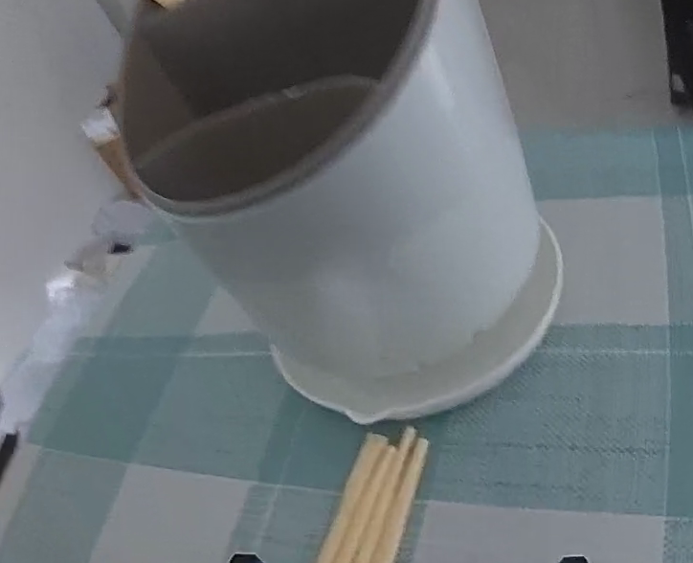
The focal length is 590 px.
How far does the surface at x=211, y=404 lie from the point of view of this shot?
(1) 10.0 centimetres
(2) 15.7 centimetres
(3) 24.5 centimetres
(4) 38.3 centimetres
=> 3
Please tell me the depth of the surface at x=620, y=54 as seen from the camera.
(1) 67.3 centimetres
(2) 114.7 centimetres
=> 2
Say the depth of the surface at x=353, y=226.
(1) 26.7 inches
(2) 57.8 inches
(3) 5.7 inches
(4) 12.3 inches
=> 3
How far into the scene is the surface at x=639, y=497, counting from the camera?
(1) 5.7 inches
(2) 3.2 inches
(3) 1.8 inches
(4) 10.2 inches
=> 1
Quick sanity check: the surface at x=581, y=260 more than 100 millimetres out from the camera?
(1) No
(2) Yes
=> 2
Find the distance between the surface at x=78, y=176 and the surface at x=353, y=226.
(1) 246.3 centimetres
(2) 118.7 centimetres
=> 2
